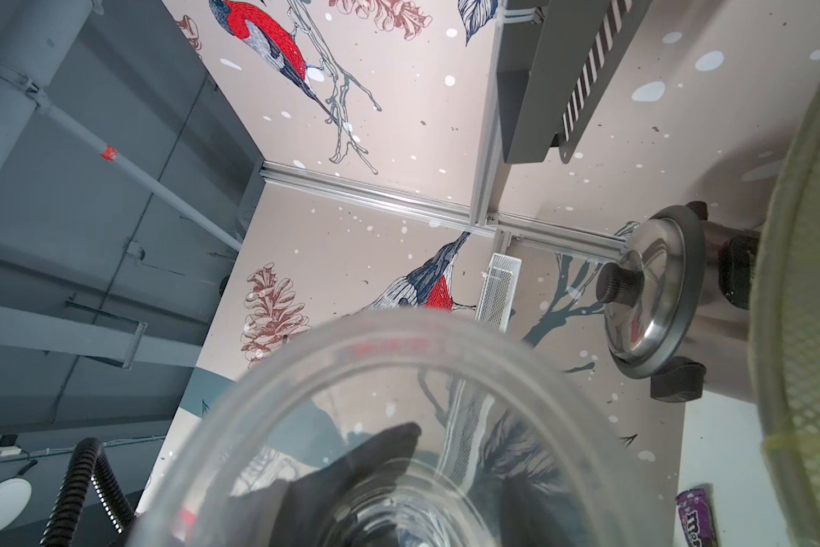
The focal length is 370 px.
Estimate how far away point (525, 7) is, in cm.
34.6
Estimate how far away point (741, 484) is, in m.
0.470
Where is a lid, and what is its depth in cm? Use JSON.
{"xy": [650, 286], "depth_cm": 42.6}
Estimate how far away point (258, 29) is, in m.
0.551
